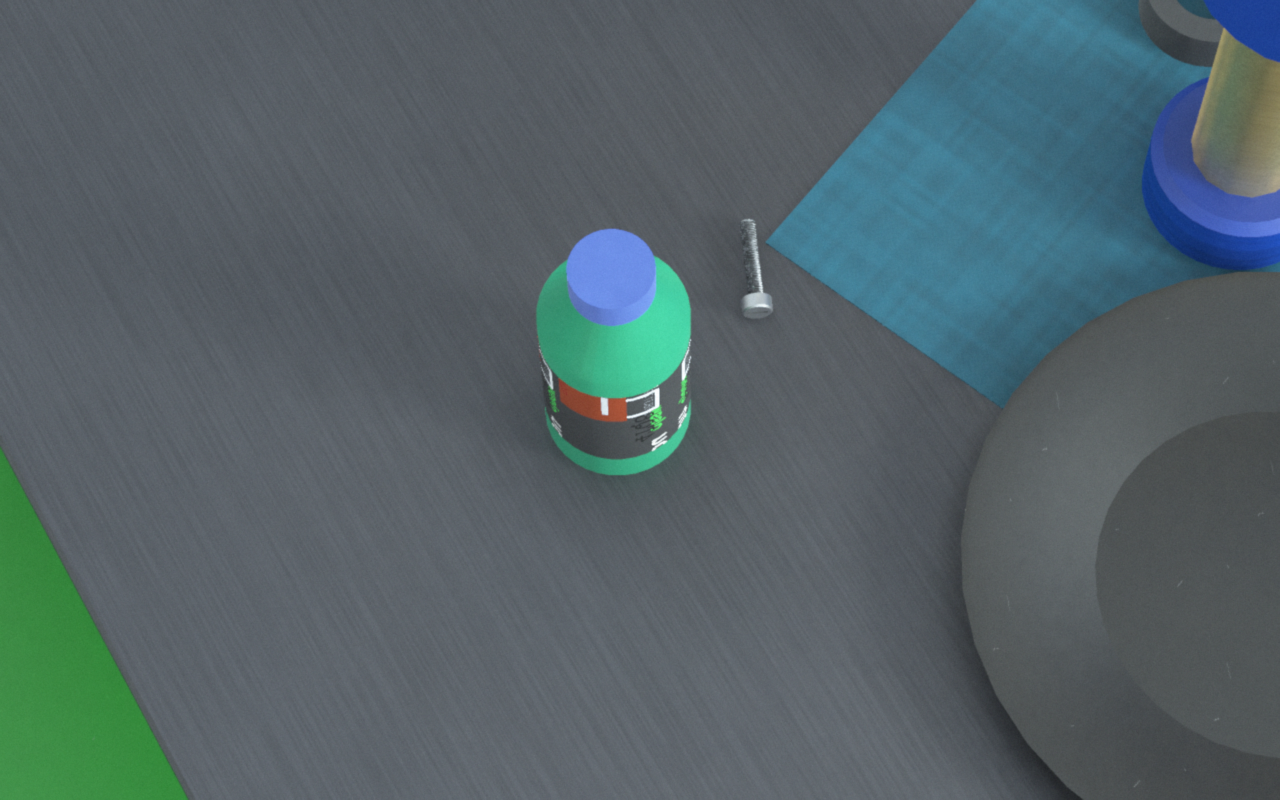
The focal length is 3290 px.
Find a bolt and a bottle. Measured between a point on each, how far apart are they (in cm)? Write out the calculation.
Bolt: pixel (755, 296), depth ~ 121.3 cm
Bottle: pixel (615, 355), depth ~ 111.7 cm
Offset in the image plane ~ 5.6 cm
Depth offset = 121.3 - 111.7 = 9.6 cm
Straight-line distance = sqrt(offset in the image plane**2 + depth offset**2) = sqrt(5.6**2 + 9.6**2) = 11.1 cm
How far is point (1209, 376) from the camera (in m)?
1.199
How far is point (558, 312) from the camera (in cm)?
112.1
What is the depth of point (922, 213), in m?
1.238
